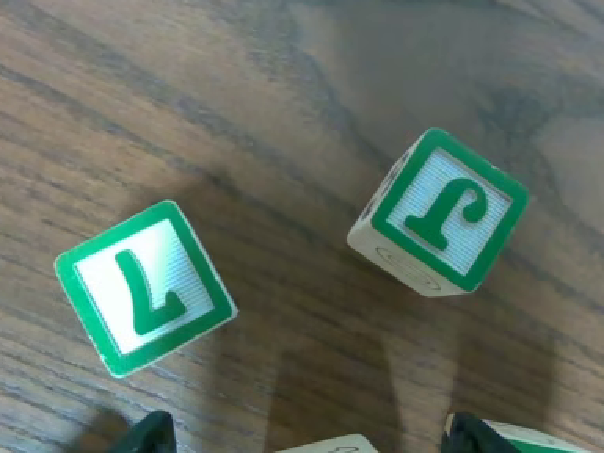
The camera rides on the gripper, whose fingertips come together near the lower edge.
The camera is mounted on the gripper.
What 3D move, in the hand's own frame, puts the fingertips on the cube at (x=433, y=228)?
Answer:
Right: 3 cm, up: 3 cm, forward: 4 cm.
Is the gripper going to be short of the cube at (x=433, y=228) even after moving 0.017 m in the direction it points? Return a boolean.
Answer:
True
